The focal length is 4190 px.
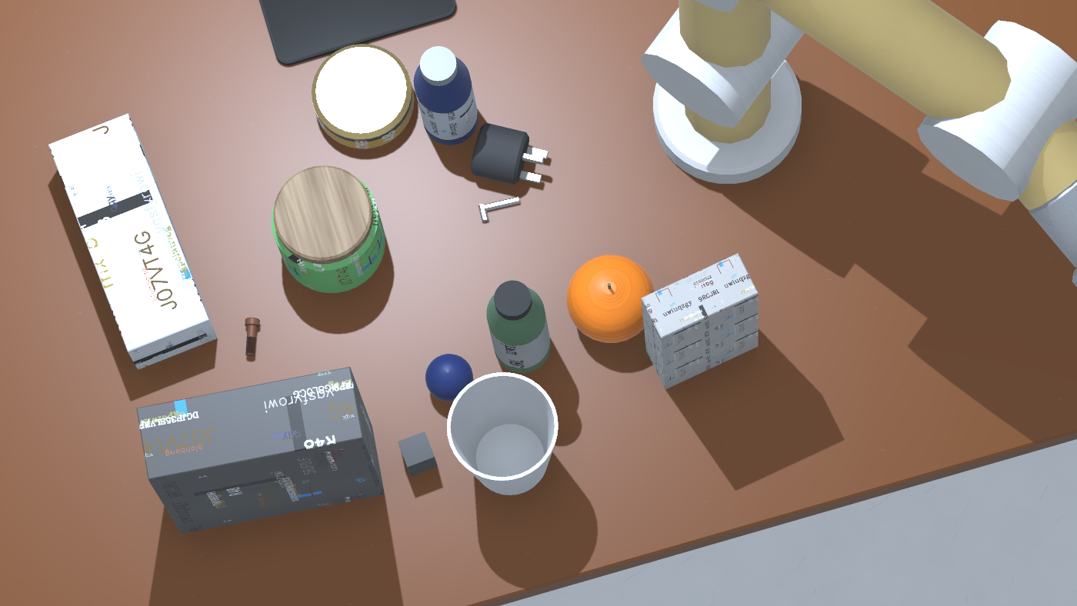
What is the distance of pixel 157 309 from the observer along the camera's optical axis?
346.5cm

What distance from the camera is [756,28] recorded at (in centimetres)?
325.4

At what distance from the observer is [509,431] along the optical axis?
3.481 meters

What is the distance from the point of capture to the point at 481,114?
140.18 inches

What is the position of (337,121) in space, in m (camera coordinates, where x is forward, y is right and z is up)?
(3.528, -0.170, 0.153)

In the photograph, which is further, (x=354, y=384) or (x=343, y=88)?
(x=343, y=88)

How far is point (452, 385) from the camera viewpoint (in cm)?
346.1

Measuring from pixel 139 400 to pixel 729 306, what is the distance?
523 millimetres

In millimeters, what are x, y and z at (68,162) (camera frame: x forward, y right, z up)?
(3503, -394, 118)

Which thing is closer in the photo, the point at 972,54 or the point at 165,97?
the point at 972,54

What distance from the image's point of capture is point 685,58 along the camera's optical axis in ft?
10.869

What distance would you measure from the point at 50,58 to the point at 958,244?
0.792 m

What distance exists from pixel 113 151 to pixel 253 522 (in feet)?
1.092

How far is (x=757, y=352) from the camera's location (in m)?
3.493

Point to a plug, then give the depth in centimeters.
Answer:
(505, 154), 350.9 centimeters

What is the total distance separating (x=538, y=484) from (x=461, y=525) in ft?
0.238

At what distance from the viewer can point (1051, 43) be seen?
10.495 feet

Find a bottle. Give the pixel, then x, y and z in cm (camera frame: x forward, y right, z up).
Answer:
(518, 327), at (338.4, -1.6, -2.0)
